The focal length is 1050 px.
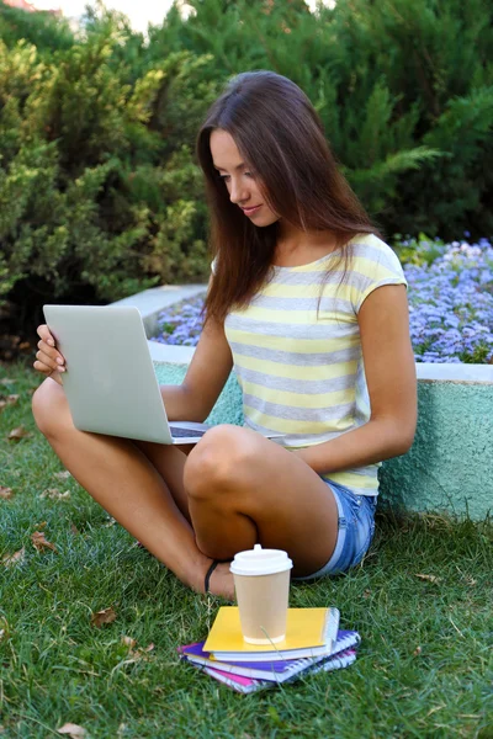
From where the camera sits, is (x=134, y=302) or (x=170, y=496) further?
(x=134, y=302)

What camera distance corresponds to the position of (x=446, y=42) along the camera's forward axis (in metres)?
5.22

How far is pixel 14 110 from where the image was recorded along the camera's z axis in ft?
16.8

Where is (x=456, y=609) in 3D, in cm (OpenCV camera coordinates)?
(48, 55, 239)

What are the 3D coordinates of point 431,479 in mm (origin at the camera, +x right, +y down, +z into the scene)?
(518, 308, 2938)

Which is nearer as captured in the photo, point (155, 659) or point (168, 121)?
point (155, 659)

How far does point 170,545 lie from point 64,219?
290 centimetres

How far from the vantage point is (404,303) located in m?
2.51

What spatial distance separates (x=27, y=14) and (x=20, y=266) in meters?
1.48

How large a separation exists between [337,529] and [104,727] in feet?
2.55

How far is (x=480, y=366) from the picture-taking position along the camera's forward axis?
9.81 feet

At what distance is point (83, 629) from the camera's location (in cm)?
235

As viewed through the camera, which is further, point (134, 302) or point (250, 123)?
point (134, 302)

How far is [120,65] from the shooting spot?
18.1ft

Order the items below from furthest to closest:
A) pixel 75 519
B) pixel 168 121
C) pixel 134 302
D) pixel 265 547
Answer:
pixel 168 121, pixel 134 302, pixel 75 519, pixel 265 547

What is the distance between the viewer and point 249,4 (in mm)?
6453

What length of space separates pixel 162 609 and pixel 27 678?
0.44m

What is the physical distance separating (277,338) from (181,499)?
514mm

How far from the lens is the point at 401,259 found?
5.05 m

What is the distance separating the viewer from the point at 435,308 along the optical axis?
3641 mm

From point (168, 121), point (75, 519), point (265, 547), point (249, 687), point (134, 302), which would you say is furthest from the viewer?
point (168, 121)

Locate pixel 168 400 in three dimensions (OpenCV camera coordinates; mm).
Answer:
(-213, 85, 2859)

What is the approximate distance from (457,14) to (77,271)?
2.41 meters
